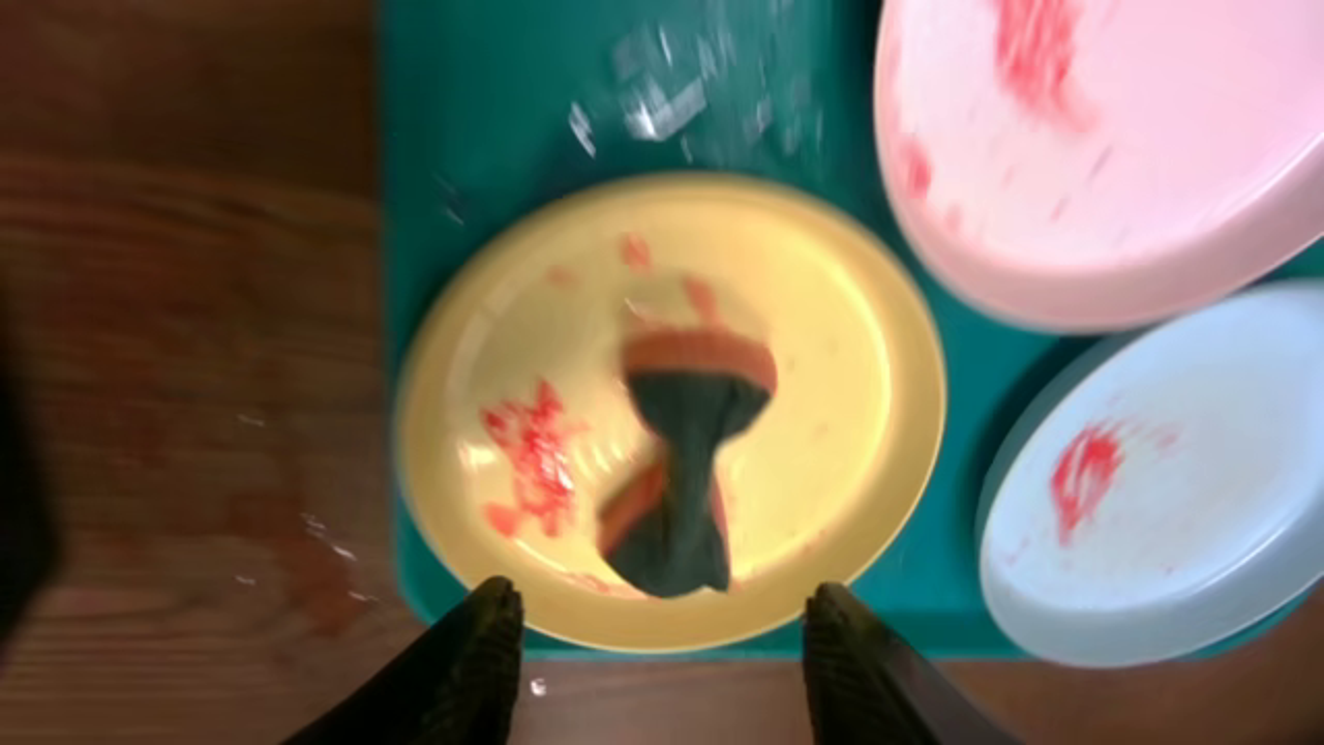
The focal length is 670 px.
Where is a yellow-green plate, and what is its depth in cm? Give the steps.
Position in the image: (512, 375)
Edges: (398, 413), (942, 413)
Size in pixels = 942 − 398 = 544 px
Actual size ≈ 18.8 cm
Distance from the camera = focal length × actual size / size in pixels = 670 × 18.8 / 544 = 23.2 cm
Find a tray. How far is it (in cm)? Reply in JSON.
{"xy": [489, 73], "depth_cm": 19.1}
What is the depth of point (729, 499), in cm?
26.6
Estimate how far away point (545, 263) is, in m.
0.215
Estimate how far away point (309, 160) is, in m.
0.198
